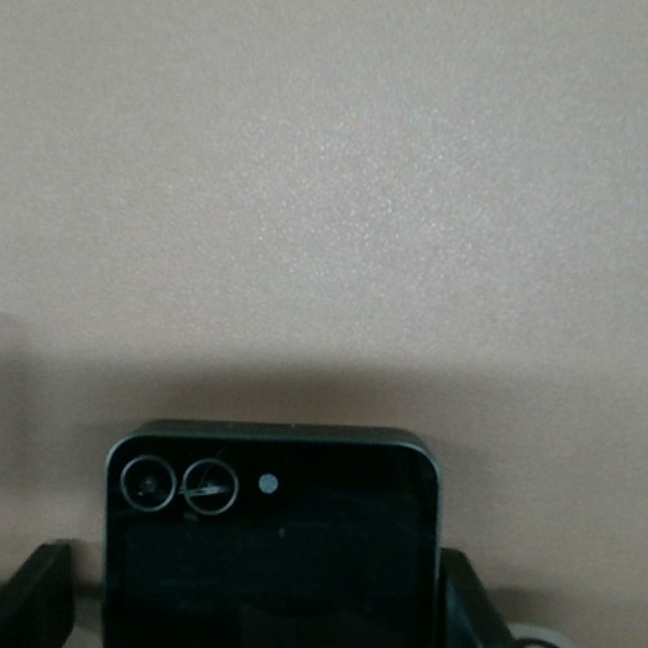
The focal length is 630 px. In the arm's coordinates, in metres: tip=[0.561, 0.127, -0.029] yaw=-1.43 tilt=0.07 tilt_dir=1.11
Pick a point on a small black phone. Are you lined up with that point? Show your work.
Small black phone: pixel (270, 563)
Where the gripper would land: (252, 562)
Gap right in the image ≈ 0.008 m
Gap up in the image ≈ 0.014 m
Image right, in the arm's axes = (cos(yaw), sin(yaw)) = (cos(-1.43), sin(-1.43)) = (0.140, -0.990)
Image up, in the arm's axes = (-sin(yaw), cos(yaw)) = (0.990, 0.140)
Move = gap right × image right + gap up × image up = 0.008 × (0.140, -0.990) + 0.014 × (0.990, 0.140) = (0.015, -0.006) m
New position = tip + move = (0.561, 0.127) + (0.015, -0.006) = (0.576, 0.121) m
Length of the move = √(0.015² + (-0.006)²) = 0.016 m
Lined up (within 0.02 m)? 0.016 < 0.02, so yes
